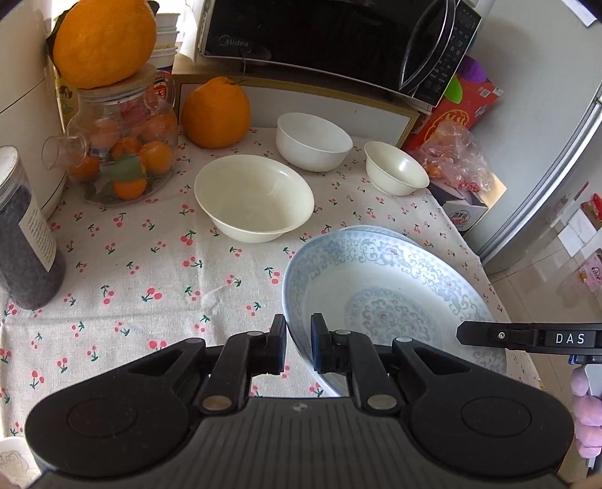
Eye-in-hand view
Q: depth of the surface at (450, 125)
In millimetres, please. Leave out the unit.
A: 626
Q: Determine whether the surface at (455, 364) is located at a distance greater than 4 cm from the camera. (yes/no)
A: yes
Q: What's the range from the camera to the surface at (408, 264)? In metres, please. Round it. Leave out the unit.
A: 0.22
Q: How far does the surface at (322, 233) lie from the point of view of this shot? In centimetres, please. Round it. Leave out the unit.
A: 31
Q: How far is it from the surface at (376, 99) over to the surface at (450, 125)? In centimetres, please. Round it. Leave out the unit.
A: 31
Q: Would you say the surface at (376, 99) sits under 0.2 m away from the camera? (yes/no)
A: no
